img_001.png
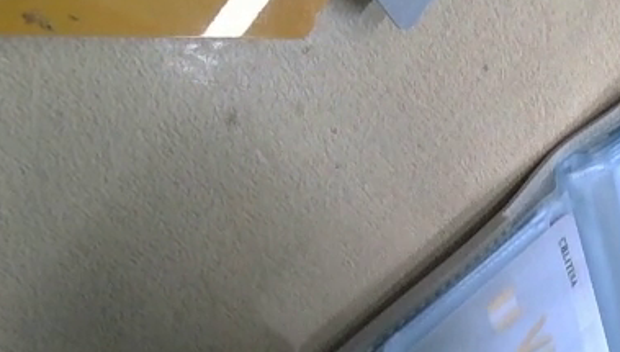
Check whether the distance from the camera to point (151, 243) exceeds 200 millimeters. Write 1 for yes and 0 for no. 0
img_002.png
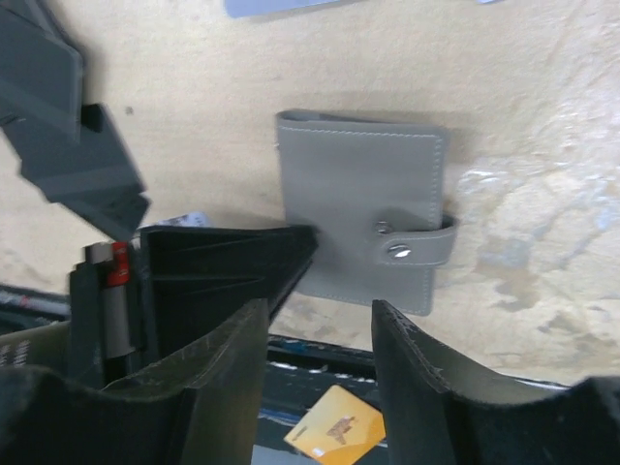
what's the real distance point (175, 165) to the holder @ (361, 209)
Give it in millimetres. 111 millimeters.
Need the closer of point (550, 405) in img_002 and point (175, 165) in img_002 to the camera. Point (550, 405) in img_002.
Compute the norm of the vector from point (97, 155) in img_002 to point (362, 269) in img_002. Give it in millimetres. 167 millimeters.
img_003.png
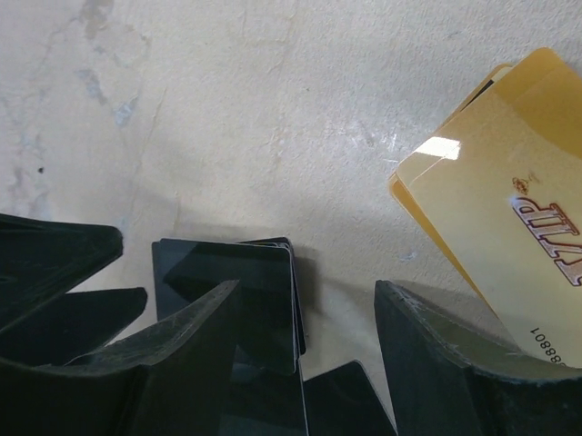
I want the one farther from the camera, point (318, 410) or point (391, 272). Point (318, 410).
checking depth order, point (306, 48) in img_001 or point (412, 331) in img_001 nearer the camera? Point (306, 48) in img_001.
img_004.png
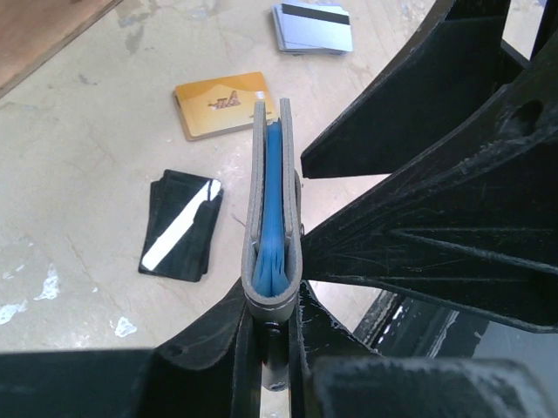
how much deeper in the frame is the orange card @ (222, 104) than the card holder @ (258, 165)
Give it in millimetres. 273 millimeters.
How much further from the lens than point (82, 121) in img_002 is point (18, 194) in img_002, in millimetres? 54 millimeters.
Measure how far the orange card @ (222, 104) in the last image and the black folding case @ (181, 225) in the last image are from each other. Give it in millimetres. 130 millimeters.
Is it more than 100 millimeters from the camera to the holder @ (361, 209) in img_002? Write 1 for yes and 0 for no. 1
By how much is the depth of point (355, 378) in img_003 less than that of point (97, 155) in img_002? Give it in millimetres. 87 millimeters.
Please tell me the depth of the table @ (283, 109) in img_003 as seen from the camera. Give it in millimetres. 172 millimeters.
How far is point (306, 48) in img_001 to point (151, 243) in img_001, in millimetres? 43 millimeters.
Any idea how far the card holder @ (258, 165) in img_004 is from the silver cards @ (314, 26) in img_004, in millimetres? 380 millimeters.
